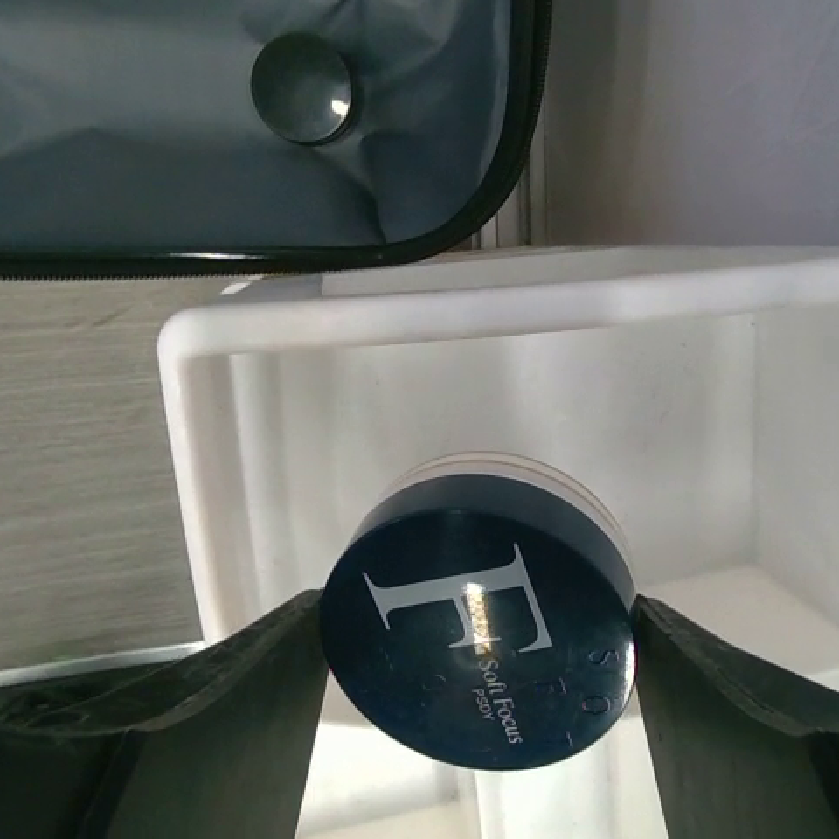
Let me know whether the small black round cap located at 478,598 exceeds 0.03m in width. Yes
what depth is the small black round cap located at 478,598 at
Answer in meters. 0.124
